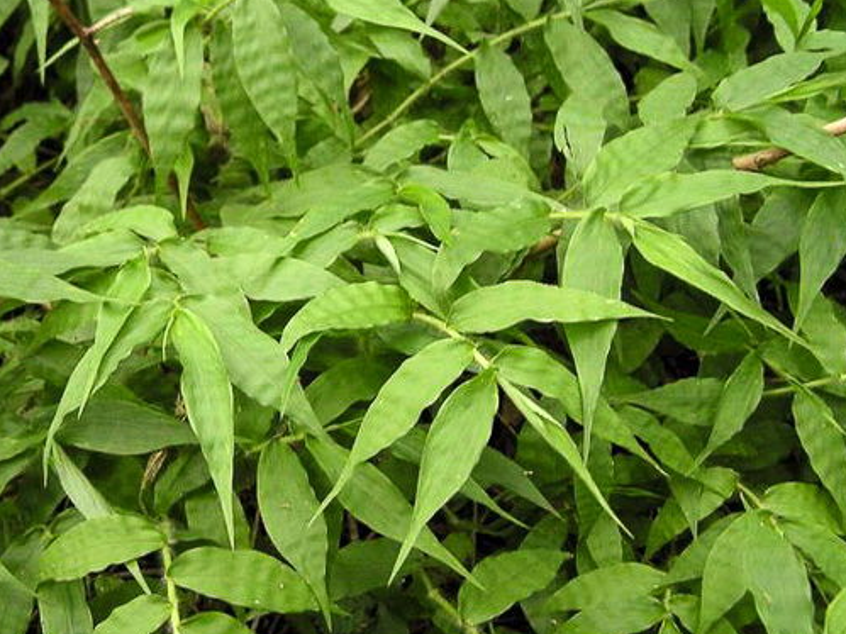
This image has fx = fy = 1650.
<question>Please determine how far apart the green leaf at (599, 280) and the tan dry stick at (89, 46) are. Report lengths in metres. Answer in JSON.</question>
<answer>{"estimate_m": 0.207}</answer>
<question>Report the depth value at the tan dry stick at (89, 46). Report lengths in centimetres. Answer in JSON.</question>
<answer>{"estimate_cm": 58.4}</answer>
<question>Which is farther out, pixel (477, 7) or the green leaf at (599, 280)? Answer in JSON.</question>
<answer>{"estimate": "pixel (477, 7)"}</answer>
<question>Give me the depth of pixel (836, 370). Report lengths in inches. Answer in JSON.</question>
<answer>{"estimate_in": 21.3}</answer>
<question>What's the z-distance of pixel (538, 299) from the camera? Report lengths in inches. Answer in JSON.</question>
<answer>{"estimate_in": 18.8}</answer>
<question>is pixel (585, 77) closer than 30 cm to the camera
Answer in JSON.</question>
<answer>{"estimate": false}</answer>
